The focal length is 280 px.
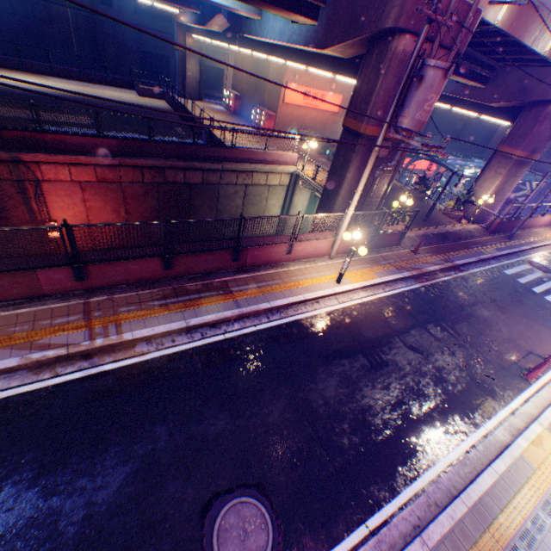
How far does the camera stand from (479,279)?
14.4 metres

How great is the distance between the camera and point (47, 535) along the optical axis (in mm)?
4359

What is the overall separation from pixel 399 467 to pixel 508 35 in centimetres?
1768

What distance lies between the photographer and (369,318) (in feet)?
33.0

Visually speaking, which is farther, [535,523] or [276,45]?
[276,45]

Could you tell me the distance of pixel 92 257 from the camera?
7293 millimetres

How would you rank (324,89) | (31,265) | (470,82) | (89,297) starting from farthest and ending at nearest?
(324,89) → (470,82) → (89,297) → (31,265)

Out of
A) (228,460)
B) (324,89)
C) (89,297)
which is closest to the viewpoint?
(228,460)

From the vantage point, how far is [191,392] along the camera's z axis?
6605 mm

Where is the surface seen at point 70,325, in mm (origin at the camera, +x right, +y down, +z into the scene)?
(-5255, 1267, 7051)

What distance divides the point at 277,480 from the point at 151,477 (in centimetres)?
243

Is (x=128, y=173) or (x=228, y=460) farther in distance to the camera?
(x=128, y=173)

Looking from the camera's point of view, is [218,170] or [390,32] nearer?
[390,32]

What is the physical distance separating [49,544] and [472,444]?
9055mm

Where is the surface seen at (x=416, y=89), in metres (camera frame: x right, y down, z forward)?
(3.90, -5.16, 7.62)

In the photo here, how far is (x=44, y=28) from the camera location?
3216 centimetres

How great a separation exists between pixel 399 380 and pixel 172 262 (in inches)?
309

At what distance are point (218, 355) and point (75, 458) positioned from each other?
3.45 metres

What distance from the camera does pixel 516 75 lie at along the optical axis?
16781 mm

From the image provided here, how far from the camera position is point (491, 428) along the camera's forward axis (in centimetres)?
761

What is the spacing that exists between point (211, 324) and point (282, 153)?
631 inches

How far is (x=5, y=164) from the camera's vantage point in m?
13.4

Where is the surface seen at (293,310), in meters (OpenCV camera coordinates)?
(0.61, 1.21, 9.52)
